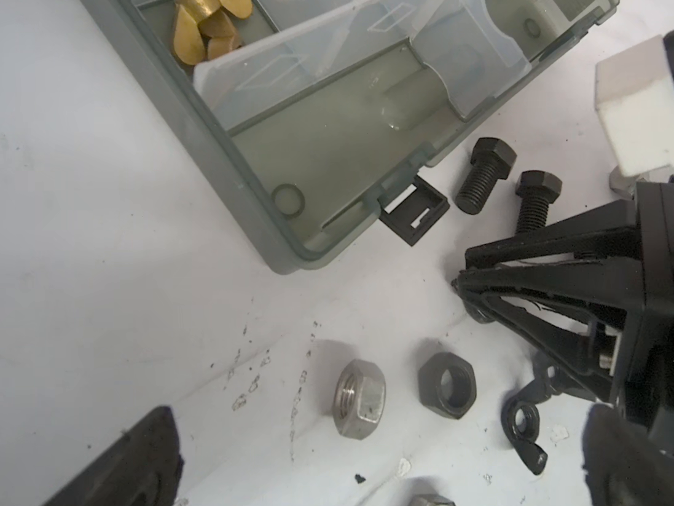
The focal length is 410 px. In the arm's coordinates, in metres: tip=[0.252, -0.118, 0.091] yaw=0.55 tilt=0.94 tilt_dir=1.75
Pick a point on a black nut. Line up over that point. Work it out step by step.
Black nut: at (452, 403)
Where the gripper would land: (284, 408)
Error right in the image ≈ 0.073 m
Error up in the image ≈ 0.000 m
Image right, in the arm's axes = (cos(yaw), sin(yaw)) = (cos(0.55), sin(0.55)) = (0.853, 0.523)
Image up, in the arm's axes = (-sin(yaw), cos(yaw)) = (-0.523, 0.853)
Move = error right * image right + error up * image up = 0.073 * (0.853, 0.523) + 0.000 * (-0.523, 0.853) = (0.062, 0.038) m
Target = tip + move = (0.252, -0.118) + (0.062, 0.038) = (0.314, -0.080) m
Length of the move = sqrt(0.062^2 + 0.038^2) = 0.073 m
Lined up already (within 0.02 m)? 0.073 >= 0.02, so no
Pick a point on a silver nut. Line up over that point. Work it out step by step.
Silver nut: at (358, 406)
Where the gripper would land: (284, 408)
Error right in the image ≈ 0.022 m
Error up in the image ≈ 0.001 m
Image right, in the arm's axes = (cos(yaw), sin(yaw)) = (cos(0.55), sin(0.55)) = (0.853, 0.523)
Image up, in the arm's axes = (-sin(yaw), cos(yaw)) = (-0.523, 0.853)
Move = error right * image right + error up * image up = 0.022 * (0.853, 0.523) + 0.001 * (-0.523, 0.853) = (0.018, 0.012) m
Target = tip + move = (0.252, -0.118) + (0.018, 0.012) = (0.270, -0.106) m
Length of the move = sqrt(0.018^2 + 0.012^2) = 0.022 m
Lined up already (within 0.02 m)? 0.022 >= 0.02, so no
